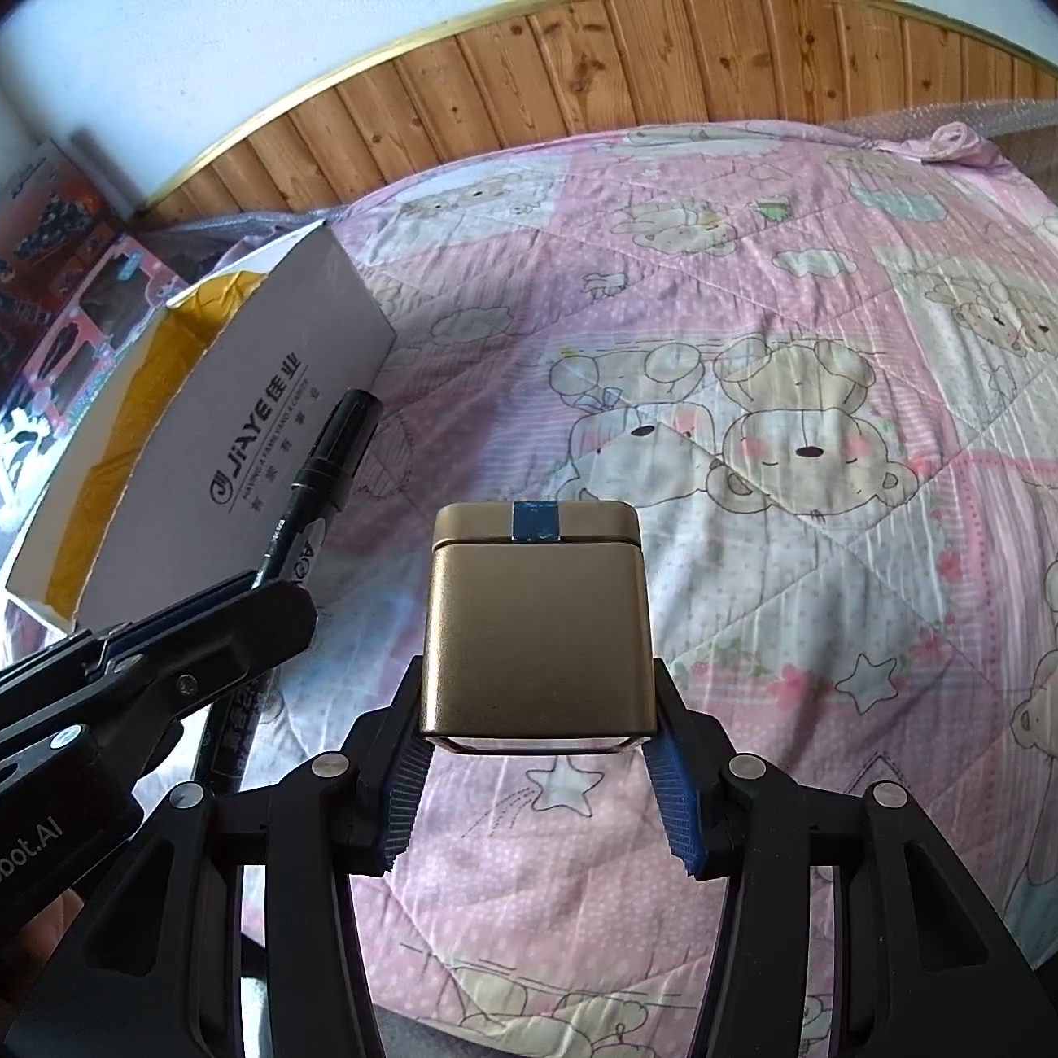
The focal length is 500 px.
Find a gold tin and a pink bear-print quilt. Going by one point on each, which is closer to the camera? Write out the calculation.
Gold tin: pixel (538, 626), depth ≈ 9.7 cm
Pink bear-print quilt: pixel (825, 366), depth ≈ 24.1 cm
Depths: 9.7 < 24.1
Closer to the camera: gold tin
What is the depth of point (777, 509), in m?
0.212
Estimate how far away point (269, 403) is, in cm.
25.5
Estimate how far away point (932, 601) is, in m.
0.167
